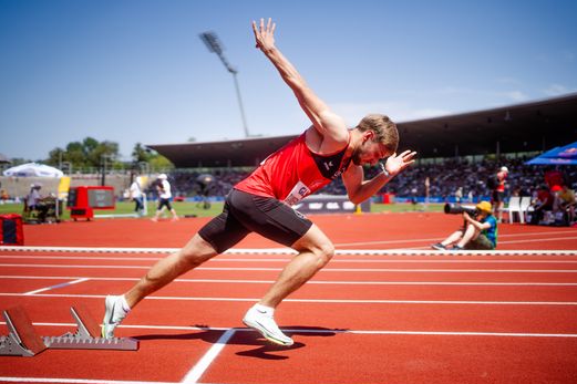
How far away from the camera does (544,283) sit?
6.61 meters

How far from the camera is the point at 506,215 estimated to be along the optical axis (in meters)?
24.3

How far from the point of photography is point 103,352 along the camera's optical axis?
3.67 meters

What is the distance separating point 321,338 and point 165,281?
4.63 feet

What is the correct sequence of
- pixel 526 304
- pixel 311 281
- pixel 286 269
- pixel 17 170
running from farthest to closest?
pixel 17 170 → pixel 311 281 → pixel 526 304 → pixel 286 269

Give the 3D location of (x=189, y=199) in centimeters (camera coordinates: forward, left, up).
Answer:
(6066, 1258, -99)

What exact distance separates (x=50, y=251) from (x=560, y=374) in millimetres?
9817

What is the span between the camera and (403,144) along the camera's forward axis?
5333 cm

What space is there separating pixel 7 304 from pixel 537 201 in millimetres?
18623

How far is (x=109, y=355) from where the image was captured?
11.8 feet

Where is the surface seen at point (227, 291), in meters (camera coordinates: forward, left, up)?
(6.09, 0.78, -1.27)

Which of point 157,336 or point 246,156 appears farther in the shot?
point 246,156

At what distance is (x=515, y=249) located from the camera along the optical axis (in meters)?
10.9

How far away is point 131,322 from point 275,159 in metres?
2.28

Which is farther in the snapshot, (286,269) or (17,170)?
(17,170)

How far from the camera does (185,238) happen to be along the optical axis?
13.7 meters

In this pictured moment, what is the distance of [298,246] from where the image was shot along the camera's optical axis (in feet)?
11.7

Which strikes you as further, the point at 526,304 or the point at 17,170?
the point at 17,170

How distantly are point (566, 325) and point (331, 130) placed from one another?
309 centimetres

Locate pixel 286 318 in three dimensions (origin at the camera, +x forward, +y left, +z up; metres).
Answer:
(4.83, 0.02, -1.27)

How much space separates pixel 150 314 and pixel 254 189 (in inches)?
86.9

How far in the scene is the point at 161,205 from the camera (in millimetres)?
20843

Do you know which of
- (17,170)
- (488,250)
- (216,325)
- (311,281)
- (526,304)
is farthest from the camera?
(17,170)
